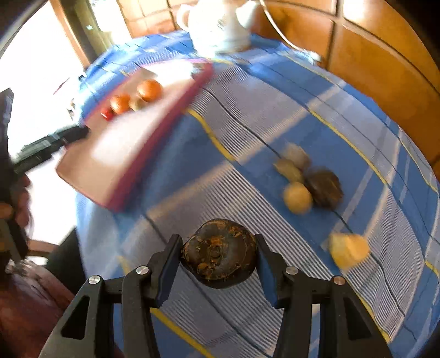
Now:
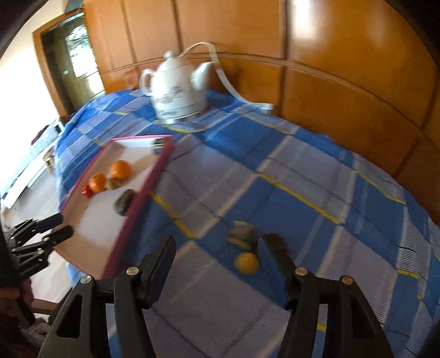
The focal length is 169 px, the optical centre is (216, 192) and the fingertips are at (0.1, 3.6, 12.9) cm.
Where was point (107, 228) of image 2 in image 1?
[124, 147]
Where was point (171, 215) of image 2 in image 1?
[207, 131]
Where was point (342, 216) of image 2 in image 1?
[389, 177]
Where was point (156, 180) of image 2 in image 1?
[190, 100]
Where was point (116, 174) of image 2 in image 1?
[144, 92]
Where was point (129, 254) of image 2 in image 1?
[147, 175]
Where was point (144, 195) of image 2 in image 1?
[175, 113]
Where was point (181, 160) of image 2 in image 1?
[221, 84]
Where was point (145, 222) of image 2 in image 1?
[172, 140]
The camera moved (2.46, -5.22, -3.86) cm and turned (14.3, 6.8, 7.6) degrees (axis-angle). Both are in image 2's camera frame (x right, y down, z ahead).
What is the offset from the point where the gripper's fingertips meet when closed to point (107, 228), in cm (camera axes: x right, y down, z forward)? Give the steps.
In image 1: (124, 147)
Lens distortion: too large to triangulate
Depth ≈ 23.6 cm
Right of the camera ≈ -18.4 cm
Down from the camera ≈ 6.0 cm
Offset = (right, down, depth) − fingertips = (-18.4, 6.0, 23.6) − (0.1, 3.6, 12.9) = (-18.5, 2.4, 10.7) cm
Would closing now pinch that exact spot? no
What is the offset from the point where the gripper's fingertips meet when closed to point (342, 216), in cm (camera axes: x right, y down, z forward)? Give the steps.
In image 1: (389, 177)
Lens distortion: too large to triangulate
Depth ≈ 22.3 cm
Right of the camera ≈ 21.0 cm
Down from the camera ≈ 3.9 cm
Offset = (right, down, depth) − fingertips = (21.0, 3.9, 22.3) − (0.1, 3.6, 12.9) = (20.9, 0.3, 9.4) cm
Would closing now pinch that exact spot? no
